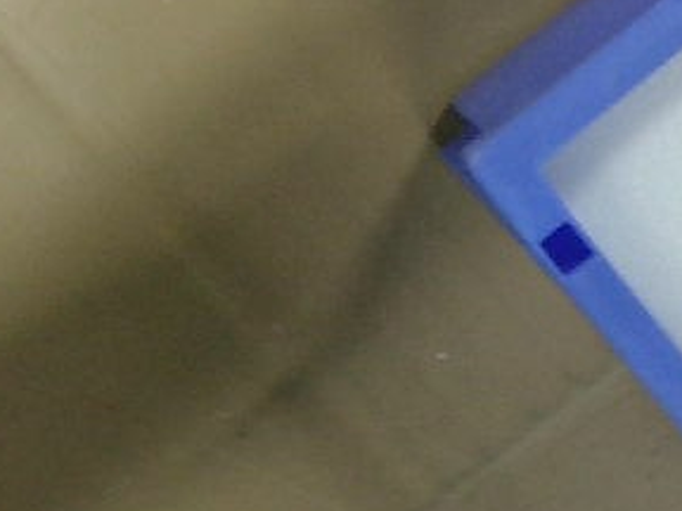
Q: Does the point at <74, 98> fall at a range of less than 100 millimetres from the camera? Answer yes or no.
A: no
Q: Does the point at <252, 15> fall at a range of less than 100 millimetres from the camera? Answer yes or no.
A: no
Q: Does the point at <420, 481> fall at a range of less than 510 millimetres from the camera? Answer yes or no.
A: yes
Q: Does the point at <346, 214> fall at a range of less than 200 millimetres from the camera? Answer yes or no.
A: no
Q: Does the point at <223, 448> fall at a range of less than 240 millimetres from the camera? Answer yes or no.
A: no
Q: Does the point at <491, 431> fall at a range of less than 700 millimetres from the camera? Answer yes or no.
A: yes
